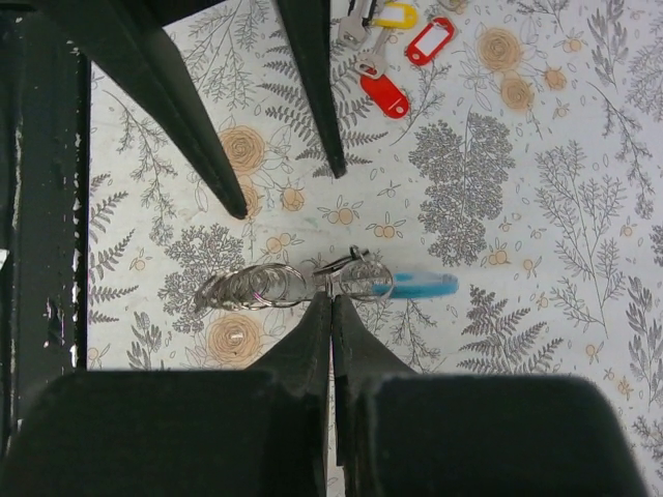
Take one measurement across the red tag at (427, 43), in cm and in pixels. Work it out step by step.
True size: about 4.9 cm
Edge pixels: (410, 61), (450, 21)
Size in the image = sqrt((450 - 410)^2 + (61 - 21)^2) = 57 px
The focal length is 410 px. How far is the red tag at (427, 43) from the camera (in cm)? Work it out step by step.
Depth = focal length * true size / size in the image = 410 * 4.9 / 57 = 35.2 cm
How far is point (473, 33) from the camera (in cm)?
34.4
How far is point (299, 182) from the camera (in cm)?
32.1
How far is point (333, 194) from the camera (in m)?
0.323
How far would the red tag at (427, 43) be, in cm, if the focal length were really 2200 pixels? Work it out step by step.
Depth = focal length * true size / size in the image = 2200 * 4.9 / 57 = 189.1 cm
